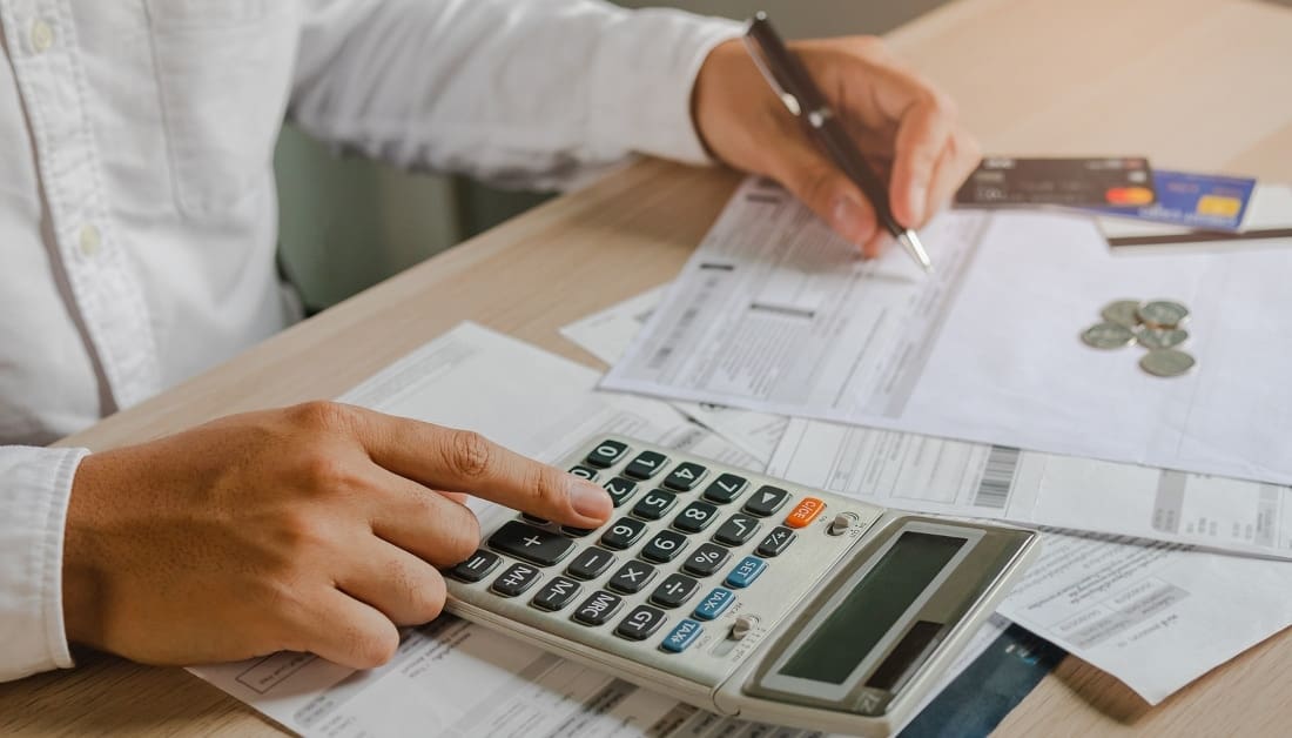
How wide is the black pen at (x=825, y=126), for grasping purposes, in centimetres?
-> 1.2 cm
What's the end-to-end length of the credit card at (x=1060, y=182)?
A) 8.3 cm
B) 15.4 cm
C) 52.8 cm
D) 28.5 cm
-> A
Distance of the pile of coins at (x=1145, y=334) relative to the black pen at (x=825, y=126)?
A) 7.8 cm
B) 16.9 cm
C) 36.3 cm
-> B
